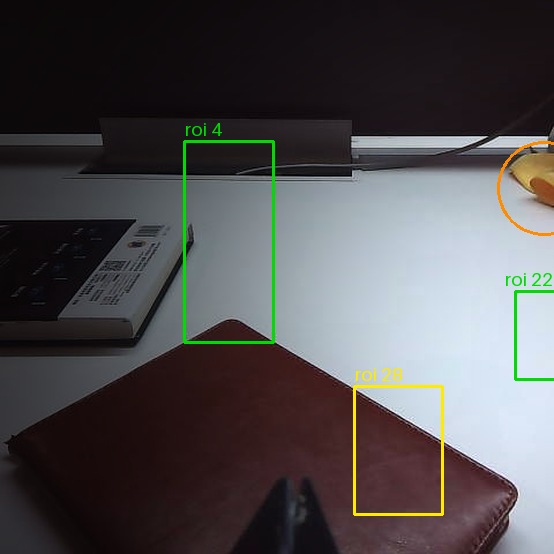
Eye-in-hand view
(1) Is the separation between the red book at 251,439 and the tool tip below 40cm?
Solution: Yep
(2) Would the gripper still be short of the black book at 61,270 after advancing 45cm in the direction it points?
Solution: Nope
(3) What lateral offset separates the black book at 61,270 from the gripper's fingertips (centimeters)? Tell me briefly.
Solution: Probably 23cm to the left.
